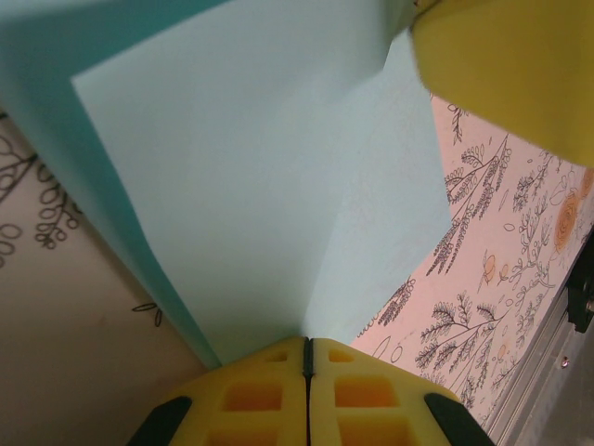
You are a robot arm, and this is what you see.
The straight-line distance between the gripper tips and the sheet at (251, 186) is 2 inches.
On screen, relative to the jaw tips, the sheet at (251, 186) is higher.
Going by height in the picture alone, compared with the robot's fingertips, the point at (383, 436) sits lower.
